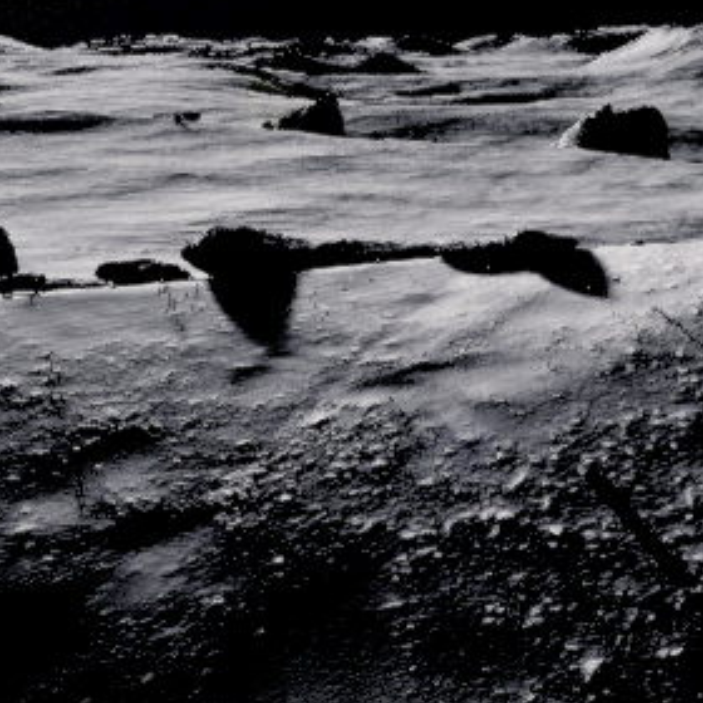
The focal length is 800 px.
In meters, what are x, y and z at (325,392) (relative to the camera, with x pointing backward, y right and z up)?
(-6.42, -0.21, -0.30)

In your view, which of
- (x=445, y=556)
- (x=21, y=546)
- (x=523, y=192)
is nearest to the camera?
(x=445, y=556)

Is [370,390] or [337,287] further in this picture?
[337,287]

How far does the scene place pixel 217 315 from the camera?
786 centimetres

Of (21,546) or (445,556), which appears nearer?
(445,556)

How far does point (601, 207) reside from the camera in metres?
60.7

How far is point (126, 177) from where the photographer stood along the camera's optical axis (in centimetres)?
7792

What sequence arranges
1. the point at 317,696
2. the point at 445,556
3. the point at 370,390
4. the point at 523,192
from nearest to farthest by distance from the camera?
1. the point at 317,696
2. the point at 445,556
3. the point at 370,390
4. the point at 523,192

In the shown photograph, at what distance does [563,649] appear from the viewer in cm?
393

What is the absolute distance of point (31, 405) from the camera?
6.27m

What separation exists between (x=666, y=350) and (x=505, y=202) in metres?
59.3

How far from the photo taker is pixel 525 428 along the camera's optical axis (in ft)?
17.8

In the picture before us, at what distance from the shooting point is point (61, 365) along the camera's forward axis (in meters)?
6.88

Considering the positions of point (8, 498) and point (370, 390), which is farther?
point (370, 390)

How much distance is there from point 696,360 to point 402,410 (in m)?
2.19

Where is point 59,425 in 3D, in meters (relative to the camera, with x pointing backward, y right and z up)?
(-6.02, -2.15, -0.52)

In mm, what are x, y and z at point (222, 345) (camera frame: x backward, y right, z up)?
(-7249, -1158, 78)

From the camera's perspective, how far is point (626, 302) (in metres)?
7.06

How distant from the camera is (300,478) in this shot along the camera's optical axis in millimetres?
5202

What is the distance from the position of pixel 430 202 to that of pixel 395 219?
337 inches

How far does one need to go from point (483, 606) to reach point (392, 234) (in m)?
47.2

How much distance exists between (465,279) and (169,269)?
13.8 feet

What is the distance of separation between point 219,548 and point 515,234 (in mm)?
5029
